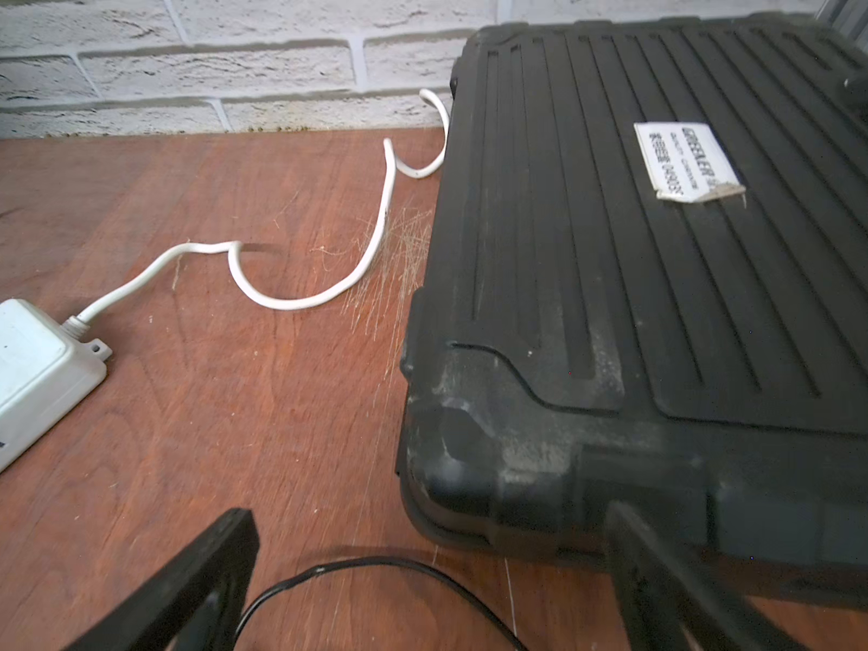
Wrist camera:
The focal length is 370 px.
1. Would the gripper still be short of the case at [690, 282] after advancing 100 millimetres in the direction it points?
No
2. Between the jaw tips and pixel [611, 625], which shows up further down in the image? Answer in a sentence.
Pixel [611, 625] is further down in the image.
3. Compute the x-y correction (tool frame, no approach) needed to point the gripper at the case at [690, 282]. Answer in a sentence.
For a straight-on approach to the case at [690, 282], shift the end effector 97 millimetres right and 38 millimetres up.
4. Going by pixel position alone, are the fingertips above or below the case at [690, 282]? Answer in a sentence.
The fingertips appear below the case at [690, 282] in the photo.
